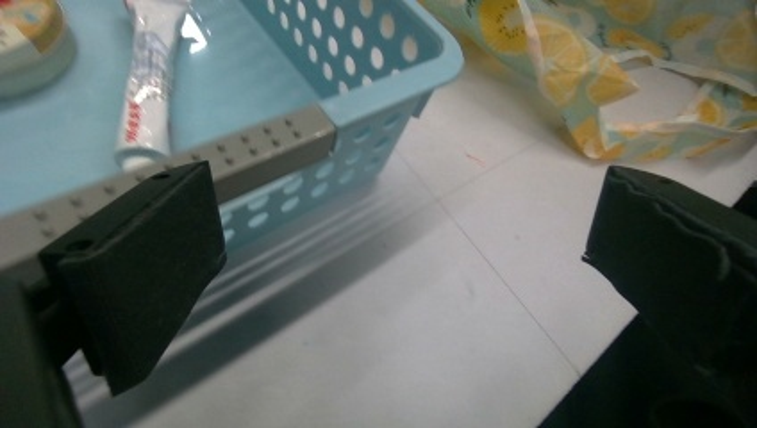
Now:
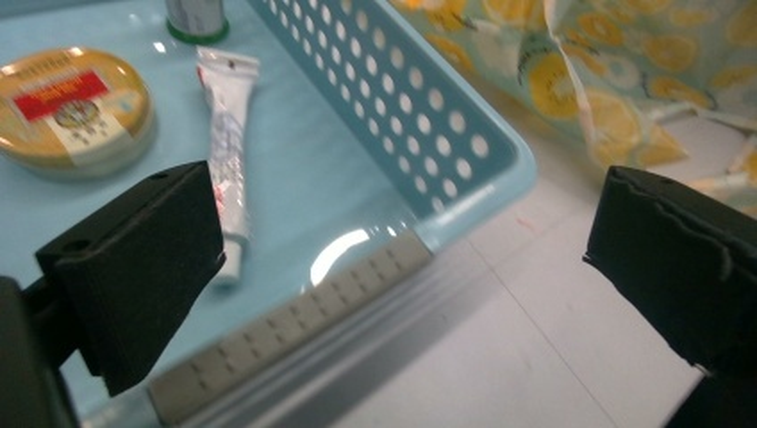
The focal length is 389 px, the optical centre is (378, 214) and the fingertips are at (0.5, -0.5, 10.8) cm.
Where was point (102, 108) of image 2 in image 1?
[3, 17]
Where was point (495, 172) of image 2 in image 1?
[413, 60]
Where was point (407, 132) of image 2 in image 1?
[327, 32]
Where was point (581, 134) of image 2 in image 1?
[532, 69]
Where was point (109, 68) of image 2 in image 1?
out of view
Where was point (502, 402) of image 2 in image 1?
[441, 325]
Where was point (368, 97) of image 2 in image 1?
[290, 3]
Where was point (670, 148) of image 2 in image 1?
[619, 80]
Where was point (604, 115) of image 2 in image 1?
[553, 43]
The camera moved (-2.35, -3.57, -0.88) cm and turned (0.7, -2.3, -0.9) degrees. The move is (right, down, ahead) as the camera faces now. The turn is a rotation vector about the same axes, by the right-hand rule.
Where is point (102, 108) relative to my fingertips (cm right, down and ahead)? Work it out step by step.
Same point in image 1: (3, 17)
Lens distortion: small
With the camera's turn undone = (3, 17) rotated by (-0.7, 2.3, 0.9) degrees = (37, 24)
Disparity in y = 24 - 108 = -84 px
Pixels from centre = 24 - 214 = -190 px
Depth = (focal length * move down - pixels from centre * move ahead) / disparity = (389 * (-3.57) - (-190) * (-0.88)) / (-84) = (-1388.73 - 167.2) / (-84) = -1555.93 / (-84) = 18.5 cm
Right of the camera = (x - centre x) * depth / focal length = (102 - 378) * 18.5 / 389 = -13.1 cm
Down from the camera = (y - centre y) * depth / focal length = (108 - 214) * 18.5 / 389 = -5.0 cm
Offset = (right, down, depth) - fingertips = (-13.1, -5.0, 18.5) - (0.5, -0.5, 10.8) = (-13.6, -4.5, 7.7) cm
Would the fingertips close on that exact spot? no
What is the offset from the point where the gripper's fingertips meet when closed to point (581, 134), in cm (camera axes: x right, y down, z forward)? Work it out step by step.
Same point in image 1: (532, 69)
Lens distortion: small
With the camera's turn undone = (532, 69) rotated by (-0.7, 2.3, 0.9) degrees = (552, 75)
Disparity in y = 75 - 134 = -59 px
Pixels from centre = 75 - 214 = -139 px
Depth = (focal length * move down - pixels from centre * move ahead) / disparity = (389 * (-3.57) - (-139) * (-0.88)) / (-59) = (-1388.73 - 122.32) / (-59) = -1511.05 / (-59) = 25.6 cm
Right of the camera = (x - centre x) * depth / focal length = (581 - 378) * 25.6 / 389 = 13.4 cm
Down from the camera = (y - centre y) * depth / focal length = (134 - 214) * 25.6 / 389 = -5.3 cm
Offset = (right, down, depth) - fingertips = (13.4, -5.3, 25.6) - (0.5, -0.5, 10.8) = (12.9, -4.8, 14.8) cm
Would the fingertips close on that exact spot? no
